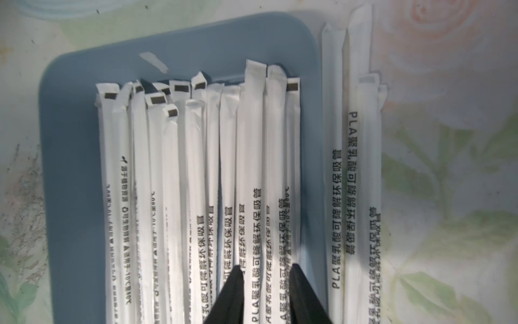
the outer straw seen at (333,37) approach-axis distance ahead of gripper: 3.5 in
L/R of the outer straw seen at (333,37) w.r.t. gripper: Right
